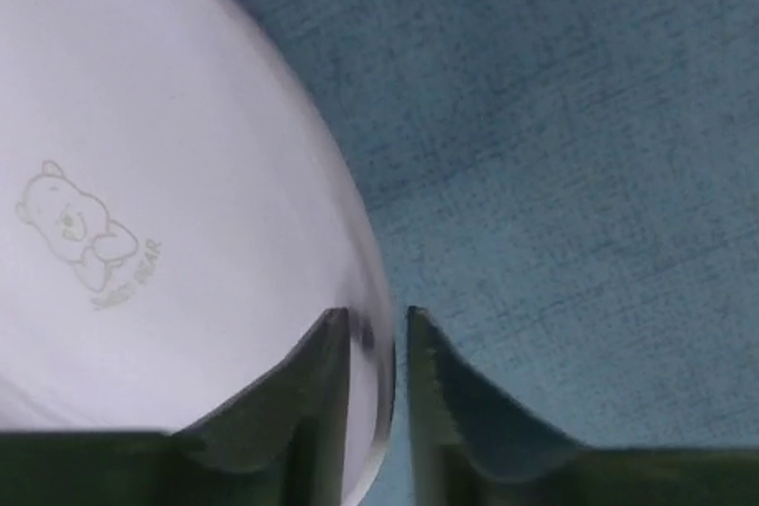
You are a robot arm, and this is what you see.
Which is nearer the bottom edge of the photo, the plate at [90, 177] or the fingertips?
the fingertips
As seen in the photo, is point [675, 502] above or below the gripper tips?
below
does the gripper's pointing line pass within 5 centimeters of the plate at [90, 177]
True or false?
false
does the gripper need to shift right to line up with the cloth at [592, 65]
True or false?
true
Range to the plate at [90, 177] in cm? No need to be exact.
18
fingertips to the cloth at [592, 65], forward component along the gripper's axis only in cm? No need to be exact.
7
